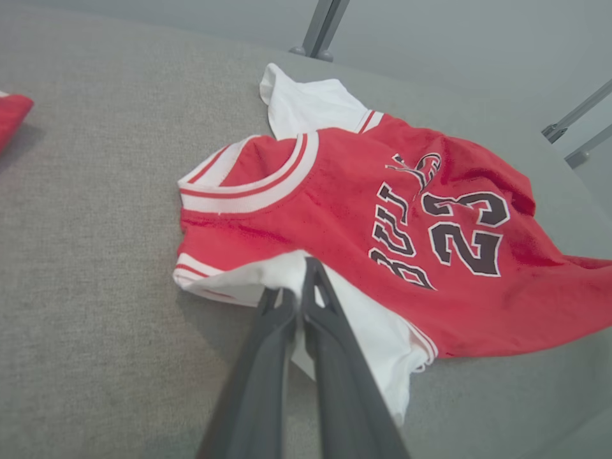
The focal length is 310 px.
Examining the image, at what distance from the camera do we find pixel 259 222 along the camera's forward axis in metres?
0.211

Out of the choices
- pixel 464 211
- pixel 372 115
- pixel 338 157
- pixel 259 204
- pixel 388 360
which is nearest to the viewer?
pixel 388 360

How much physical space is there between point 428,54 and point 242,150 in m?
0.741

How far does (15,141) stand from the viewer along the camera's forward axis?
194 mm

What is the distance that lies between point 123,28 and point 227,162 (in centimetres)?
20.9

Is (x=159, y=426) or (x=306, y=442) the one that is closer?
(x=159, y=426)

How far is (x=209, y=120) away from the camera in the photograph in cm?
26.4

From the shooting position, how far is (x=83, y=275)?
170 mm

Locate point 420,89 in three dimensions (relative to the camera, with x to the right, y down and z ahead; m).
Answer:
(0.176, -0.216, 0.487)

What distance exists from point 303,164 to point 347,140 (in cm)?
4.8

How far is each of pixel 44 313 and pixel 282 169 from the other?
6.38 inches

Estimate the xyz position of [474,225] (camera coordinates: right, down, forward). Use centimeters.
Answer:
(15.9, -0.3, 29.3)

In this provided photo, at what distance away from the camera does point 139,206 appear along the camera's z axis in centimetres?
20.2

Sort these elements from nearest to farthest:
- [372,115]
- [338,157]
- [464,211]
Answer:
1. [338,157]
2. [464,211]
3. [372,115]

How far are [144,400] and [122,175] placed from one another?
141 millimetres

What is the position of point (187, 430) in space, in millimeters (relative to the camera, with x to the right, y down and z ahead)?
(-63, 107, 158)

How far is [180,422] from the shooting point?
15.8 centimetres

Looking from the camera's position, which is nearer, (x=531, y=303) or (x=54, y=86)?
(x=54, y=86)

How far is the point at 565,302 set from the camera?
25.3cm

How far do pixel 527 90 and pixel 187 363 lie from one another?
3.935 ft

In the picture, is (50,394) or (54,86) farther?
(54,86)

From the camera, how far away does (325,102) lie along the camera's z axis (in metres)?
0.321

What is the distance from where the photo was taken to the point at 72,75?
24.2cm
